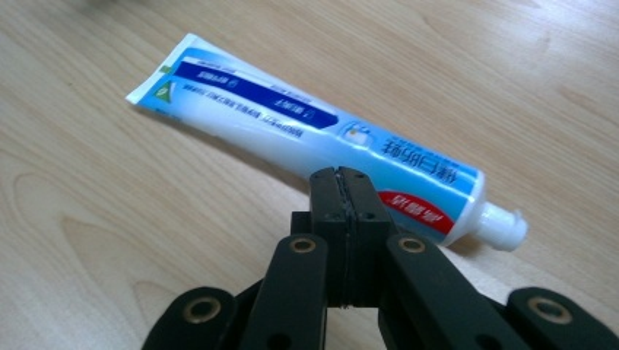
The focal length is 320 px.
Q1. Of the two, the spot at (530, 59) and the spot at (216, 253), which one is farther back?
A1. the spot at (530, 59)

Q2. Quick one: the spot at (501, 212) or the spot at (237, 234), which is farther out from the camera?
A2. the spot at (237, 234)

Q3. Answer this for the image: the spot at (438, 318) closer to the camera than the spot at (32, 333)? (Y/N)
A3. Y

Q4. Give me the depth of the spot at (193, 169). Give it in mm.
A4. 177 millimetres

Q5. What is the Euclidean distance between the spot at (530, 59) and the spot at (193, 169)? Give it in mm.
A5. 212 millimetres

